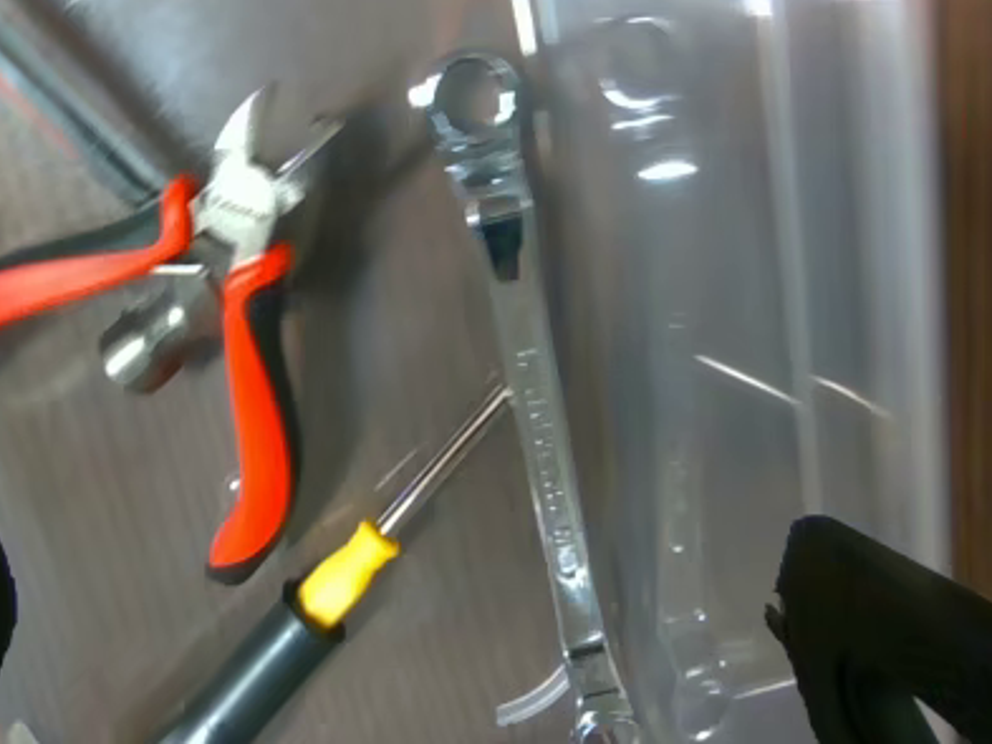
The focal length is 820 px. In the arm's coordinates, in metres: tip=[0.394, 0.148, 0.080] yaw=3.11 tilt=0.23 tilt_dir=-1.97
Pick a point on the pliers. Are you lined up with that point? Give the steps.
Pliers: at (203, 225)
Spot straight below the gripper: (346, 354)
Offset right in the image: about -0.029 m
Offset up in the image: about 0.030 m
Image right, in the arm's axes = (cos(yaw), sin(yaw)) = (cos(3.11), sin(3.11)) = (-1.000, 0.032)
Image up, in the arm's axes = (-sin(yaw), cos(yaw)) = (-0.032, -1.000)
Move = offset right * image right + offset up * image up = -0.029 * (-1.000, 0.032) + 0.030 * (-0.032, -1.000) = (0.028, -0.031) m
New position = tip + move = (0.394, 0.148) + (0.028, -0.031) = (0.422, 0.117) m
Distance to move = sqrt(0.028^2 + (-0.031)^2) = 0.042 m
Lined up (within 0.02 m)? 0.042 >= 0.02, so no
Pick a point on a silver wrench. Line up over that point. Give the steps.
Silver wrench: at (478, 139)
Spot straight below the gripper: (346, 354)
Offset right in the image: about 0.028 m
Offset up in the image: about 0.047 m
Image right, in the arm's axes = (cos(yaw), sin(yaw)) = (cos(3.11), sin(3.11)) = (-1.000, 0.032)
Image up, in the arm's axes = (-sin(yaw), cos(yaw)) = (-0.032, -1.000)
Move = offset right * image right + offset up * image up = 0.028 * (-1.000, 0.032) + 0.047 * (-0.032, -1.000) = (-0.030, -0.046) m
New position = tip + move = (0.394, 0.148) + (-0.030, -0.046) = (0.364, 0.102) m
Distance to move = sqrt((-0.030)^2 + (-0.046)^2) = 0.055 m
Lined up before moving (within 0.02 m)? 0.055 >= 0.02, so no
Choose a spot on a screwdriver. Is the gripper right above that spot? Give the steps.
Screwdriver: at (299, 631)
Spot straight below the gripper: (346, 354)
Offset right in the image: about -0.011 m
Offset up in the image: about -0.066 m
Image right, in the arm's axes = (cos(yaw), sin(yaw)) = (cos(3.11), sin(3.11)) = (-1.000, 0.032)
Image up, in the arm's axes = (-sin(yaw), cos(yaw)) = (-0.032, -1.000)
Move = offset right * image right + offset up * image up = -0.011 * (-1.000, 0.032) + (-0.066) * (-0.032, -1.000) = (0.013, 0.066) m
New position = tip + move = (0.394, 0.148) + (0.013, 0.066) = (0.407, 0.214) m
Distance to move = sqrt(0.013^2 + 0.066^2) = 0.067 m
Lined up (within 0.02 m)? 0.067 >= 0.02, so no
